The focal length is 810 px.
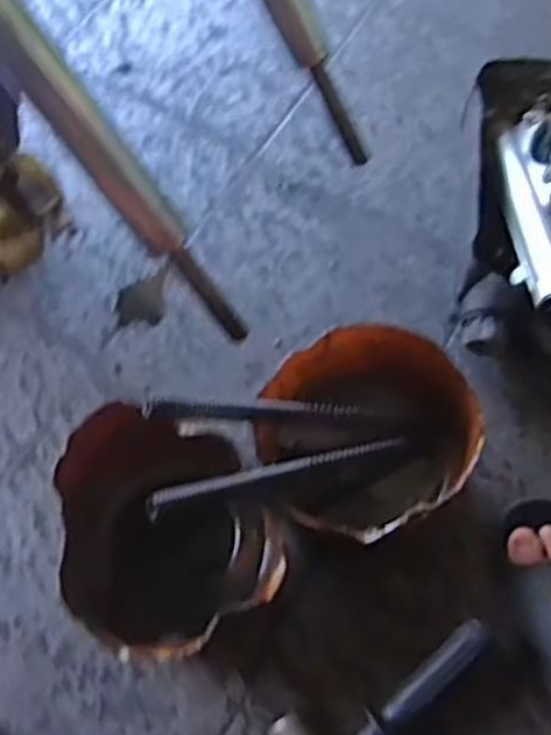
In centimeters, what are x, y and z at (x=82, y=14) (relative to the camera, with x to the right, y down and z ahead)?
(-24.3, -44.3, 99.6)

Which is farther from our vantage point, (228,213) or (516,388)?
(228,213)

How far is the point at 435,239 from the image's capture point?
875 mm

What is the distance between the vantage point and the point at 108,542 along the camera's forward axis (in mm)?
674

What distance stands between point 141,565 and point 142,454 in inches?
3.57

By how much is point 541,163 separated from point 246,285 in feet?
1.105

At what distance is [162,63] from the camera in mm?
972

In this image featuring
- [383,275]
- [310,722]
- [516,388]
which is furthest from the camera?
[383,275]

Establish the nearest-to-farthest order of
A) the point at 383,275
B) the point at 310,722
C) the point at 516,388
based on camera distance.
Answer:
the point at 310,722 < the point at 516,388 < the point at 383,275

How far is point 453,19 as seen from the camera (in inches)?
39.04

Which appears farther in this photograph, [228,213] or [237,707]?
[228,213]

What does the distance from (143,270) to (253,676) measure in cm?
40.9

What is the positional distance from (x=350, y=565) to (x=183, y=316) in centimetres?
30.2

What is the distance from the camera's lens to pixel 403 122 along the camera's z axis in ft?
3.038

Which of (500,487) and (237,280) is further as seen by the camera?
(237,280)

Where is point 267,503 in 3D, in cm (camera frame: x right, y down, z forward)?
(-0.7, 12.2, 74.5)

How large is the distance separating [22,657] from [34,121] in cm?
56.8

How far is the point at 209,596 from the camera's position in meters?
0.691

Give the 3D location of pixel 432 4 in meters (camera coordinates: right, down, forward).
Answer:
(0.203, -0.469, 1.001)

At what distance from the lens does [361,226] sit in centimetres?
87.6

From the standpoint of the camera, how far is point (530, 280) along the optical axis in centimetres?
74.7

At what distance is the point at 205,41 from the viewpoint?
0.982 metres

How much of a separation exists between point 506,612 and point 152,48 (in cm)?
75.0
